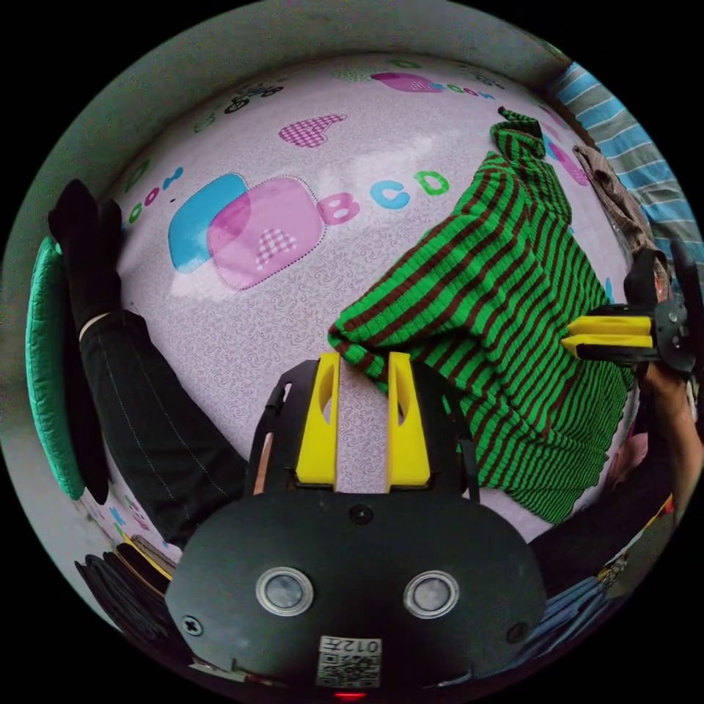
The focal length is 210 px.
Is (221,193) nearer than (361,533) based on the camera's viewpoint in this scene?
No

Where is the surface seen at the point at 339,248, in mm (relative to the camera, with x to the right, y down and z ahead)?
(-14, -101, 174)

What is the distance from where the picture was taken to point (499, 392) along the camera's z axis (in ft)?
0.559

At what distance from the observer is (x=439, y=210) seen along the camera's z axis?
0.549 feet

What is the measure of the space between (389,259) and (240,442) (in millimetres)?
233

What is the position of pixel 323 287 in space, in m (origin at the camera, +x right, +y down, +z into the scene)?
(-0.028, -0.063, 0.177)

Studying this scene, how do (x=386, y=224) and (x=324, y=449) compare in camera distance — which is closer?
(x=324, y=449)

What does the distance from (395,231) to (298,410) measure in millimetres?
177

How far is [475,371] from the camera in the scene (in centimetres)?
16.6

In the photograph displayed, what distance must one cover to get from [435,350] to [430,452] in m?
0.113

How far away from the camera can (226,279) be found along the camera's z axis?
0.179 meters

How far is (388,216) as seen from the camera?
0.171m

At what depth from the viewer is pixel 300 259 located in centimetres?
17.7

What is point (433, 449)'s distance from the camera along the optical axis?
0.070 m

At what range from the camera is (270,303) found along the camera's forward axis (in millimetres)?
180

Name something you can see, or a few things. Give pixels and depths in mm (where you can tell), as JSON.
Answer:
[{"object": "green cushion", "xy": [45, 367]}, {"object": "black sock", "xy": [85, 249]}, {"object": "sheet", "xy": [294, 308], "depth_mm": 180}, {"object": "sweater", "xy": [498, 293]}]

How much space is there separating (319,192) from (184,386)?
0.844 feet

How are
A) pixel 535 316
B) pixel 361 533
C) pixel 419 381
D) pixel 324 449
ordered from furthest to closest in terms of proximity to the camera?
1. pixel 535 316
2. pixel 419 381
3. pixel 324 449
4. pixel 361 533
